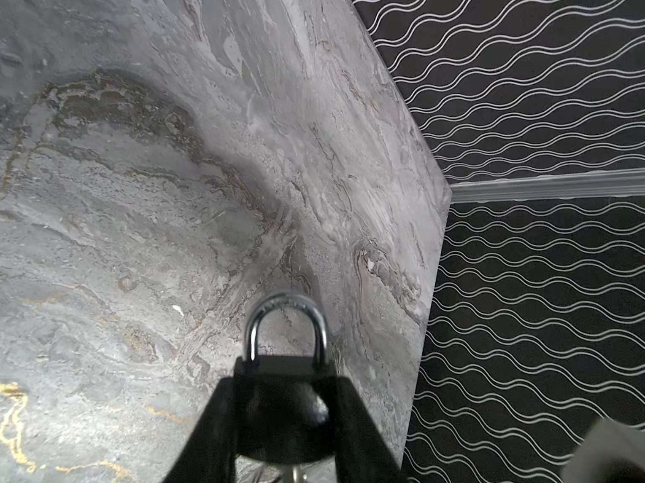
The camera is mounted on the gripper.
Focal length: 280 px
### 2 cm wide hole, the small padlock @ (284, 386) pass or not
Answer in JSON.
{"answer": false}

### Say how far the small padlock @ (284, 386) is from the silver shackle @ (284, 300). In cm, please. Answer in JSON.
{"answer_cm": 2.3}

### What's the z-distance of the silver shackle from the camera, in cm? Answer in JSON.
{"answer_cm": 8.7}

